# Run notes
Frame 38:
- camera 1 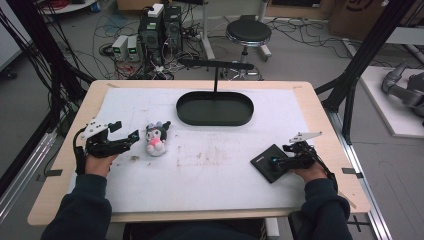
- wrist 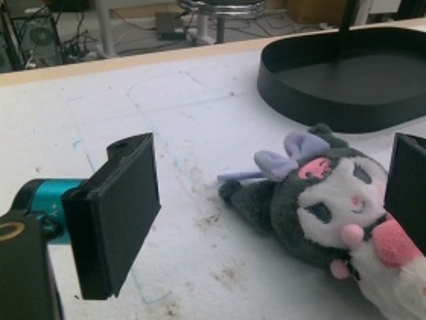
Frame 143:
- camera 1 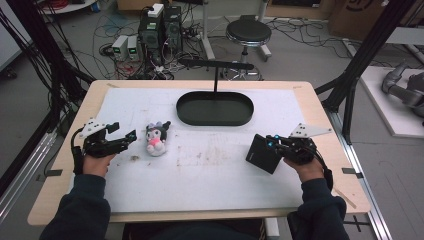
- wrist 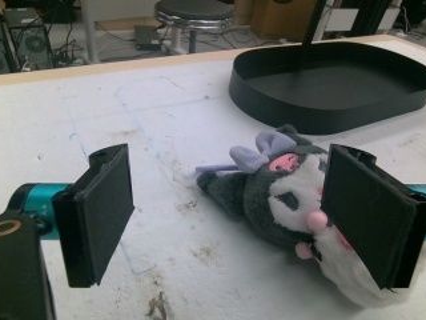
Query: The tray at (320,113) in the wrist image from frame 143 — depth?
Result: roughly 27.9 centimetres
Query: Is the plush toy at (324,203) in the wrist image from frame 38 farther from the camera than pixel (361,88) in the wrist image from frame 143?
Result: no
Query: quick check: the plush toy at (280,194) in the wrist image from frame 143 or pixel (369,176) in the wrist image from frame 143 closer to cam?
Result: pixel (369,176) in the wrist image from frame 143
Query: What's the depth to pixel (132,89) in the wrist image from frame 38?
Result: roughly 32.9 centimetres
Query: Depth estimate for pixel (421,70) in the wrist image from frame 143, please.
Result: roughly 40.9 centimetres
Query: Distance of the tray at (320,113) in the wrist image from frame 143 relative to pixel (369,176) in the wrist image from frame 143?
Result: roughly 20.7 centimetres
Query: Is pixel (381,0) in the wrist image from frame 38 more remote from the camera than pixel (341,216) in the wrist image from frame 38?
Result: yes
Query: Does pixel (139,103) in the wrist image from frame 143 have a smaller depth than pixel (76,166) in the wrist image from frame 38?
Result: no
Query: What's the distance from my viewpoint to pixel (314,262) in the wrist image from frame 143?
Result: roughly 18.4 centimetres
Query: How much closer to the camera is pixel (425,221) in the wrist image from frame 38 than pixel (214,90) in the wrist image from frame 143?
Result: 26.0 centimetres
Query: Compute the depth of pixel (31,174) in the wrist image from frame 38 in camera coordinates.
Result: roughly 23.4 centimetres
